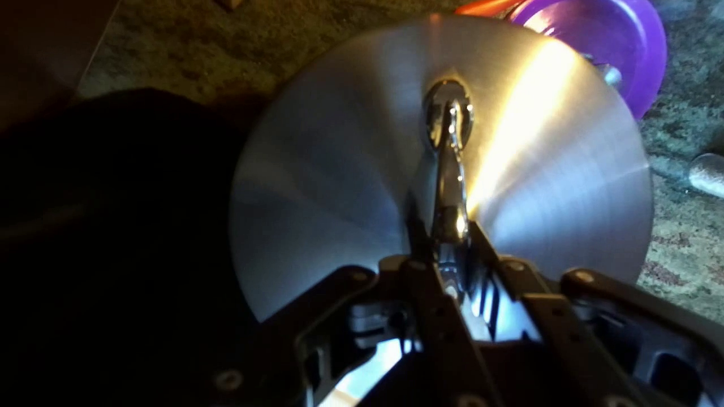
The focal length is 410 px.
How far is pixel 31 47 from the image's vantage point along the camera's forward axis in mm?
400

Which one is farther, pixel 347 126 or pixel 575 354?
pixel 347 126

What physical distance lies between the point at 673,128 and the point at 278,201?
1.688ft

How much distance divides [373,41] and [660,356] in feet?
0.421

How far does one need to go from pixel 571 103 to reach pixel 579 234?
5.5cm

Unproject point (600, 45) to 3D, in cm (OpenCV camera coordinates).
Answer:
(26.0, -17.6, 45.8)

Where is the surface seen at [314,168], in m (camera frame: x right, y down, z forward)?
(-0.021, -0.015, 0.170)

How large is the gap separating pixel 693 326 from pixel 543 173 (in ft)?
0.259

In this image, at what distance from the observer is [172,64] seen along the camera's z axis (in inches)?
18.95

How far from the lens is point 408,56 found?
0.152m

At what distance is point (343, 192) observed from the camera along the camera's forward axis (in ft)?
0.562

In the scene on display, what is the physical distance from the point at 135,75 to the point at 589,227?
506 mm

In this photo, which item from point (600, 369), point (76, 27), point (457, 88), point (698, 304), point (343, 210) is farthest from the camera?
point (698, 304)

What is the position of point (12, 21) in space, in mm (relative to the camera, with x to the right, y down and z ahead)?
(-308, -161, 363)

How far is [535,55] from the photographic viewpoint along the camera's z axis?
15.2 centimetres

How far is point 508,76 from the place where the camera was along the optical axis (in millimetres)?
154

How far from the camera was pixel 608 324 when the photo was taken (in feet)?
0.367

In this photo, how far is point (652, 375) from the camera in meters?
0.101

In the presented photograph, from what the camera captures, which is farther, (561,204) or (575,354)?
(561,204)

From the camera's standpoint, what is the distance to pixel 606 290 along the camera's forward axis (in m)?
0.113

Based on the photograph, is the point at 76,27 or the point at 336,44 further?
the point at 76,27

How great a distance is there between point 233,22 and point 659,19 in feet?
1.493

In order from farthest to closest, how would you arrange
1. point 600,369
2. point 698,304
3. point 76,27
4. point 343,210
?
point 698,304
point 76,27
point 343,210
point 600,369
